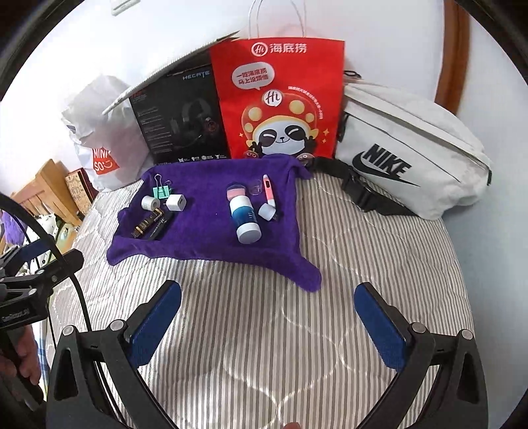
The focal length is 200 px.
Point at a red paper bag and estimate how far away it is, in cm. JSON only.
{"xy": [279, 88], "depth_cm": 30.3}
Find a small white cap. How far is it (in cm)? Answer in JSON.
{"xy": [248, 233], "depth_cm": 29.4}
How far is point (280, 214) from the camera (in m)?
0.345
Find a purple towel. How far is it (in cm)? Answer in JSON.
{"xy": [202, 231], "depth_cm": 33.7}
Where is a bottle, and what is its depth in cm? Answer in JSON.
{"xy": [243, 213], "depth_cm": 31.0}
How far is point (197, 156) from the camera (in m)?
0.445
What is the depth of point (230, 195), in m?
0.361
